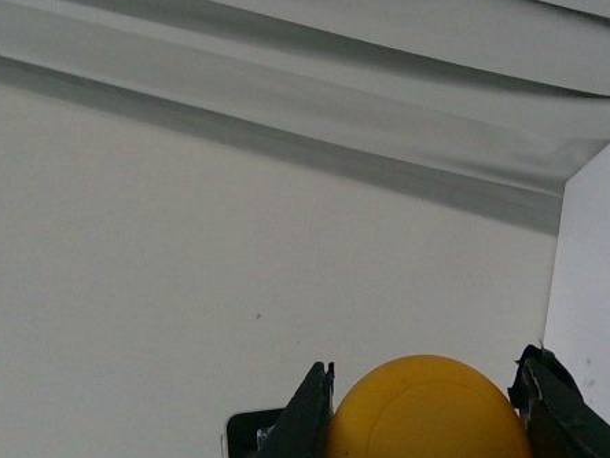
Input: I want the one farther from the camera, point (378, 63) or point (334, 351). Tell me briefly.
Output: It would be point (334, 351).
Input: Distance of point (129, 146) relative to point (334, 351)? Tell me briefly.
Output: Approximately 18.1 in.
Input: Could you check which is nearer to the camera, point (217, 169) or point (422, 85)? Tell me briefly.
Output: Point (422, 85), by the look of it.
Input: In terms of depth, which comes first from the camera: point (587, 314) or point (536, 173)? Tell me briefly.
Output: I'd say point (587, 314).
Input: Say how far point (217, 169) is from point (378, 63). Tell me briefly.
Output: 13.5 in or so.
Input: Compute the depth of point (129, 146) in camera coordinates. Tell me briefly.
Output: I'd estimate 35.8 in.
